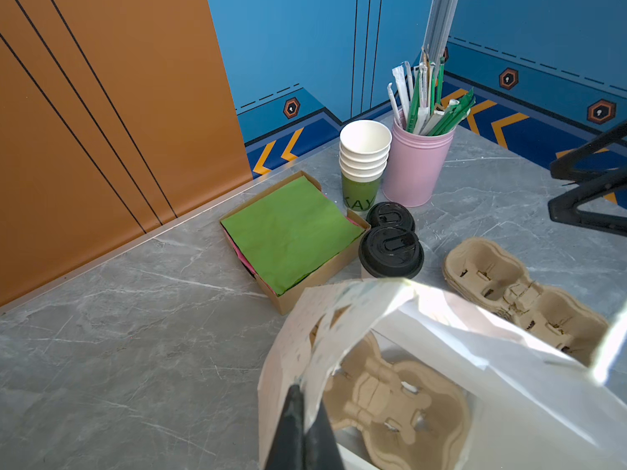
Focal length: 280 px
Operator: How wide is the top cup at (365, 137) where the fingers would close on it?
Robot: 8.9 cm
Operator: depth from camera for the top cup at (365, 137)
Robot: 48.7 cm
